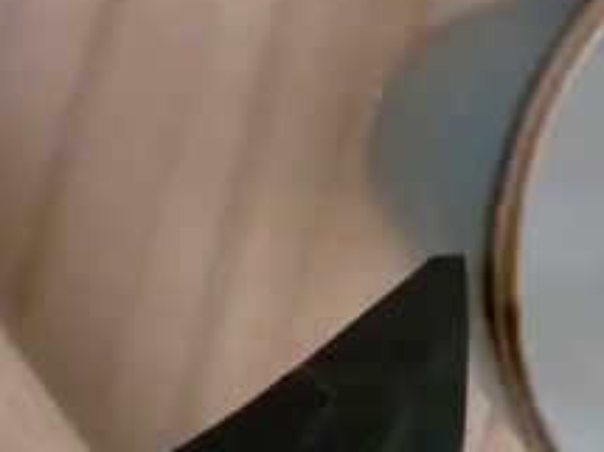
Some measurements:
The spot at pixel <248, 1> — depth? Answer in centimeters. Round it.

21 centimetres

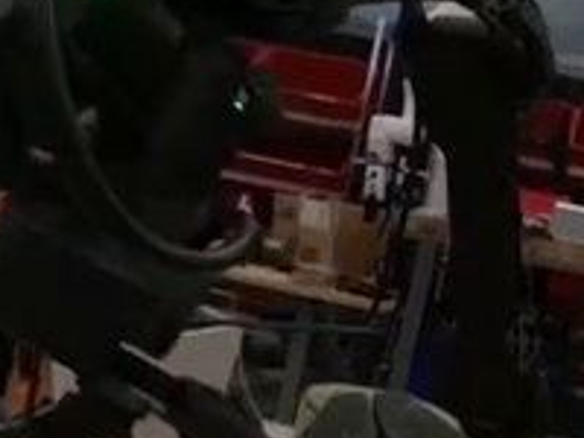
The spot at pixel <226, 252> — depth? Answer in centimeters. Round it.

33 centimetres

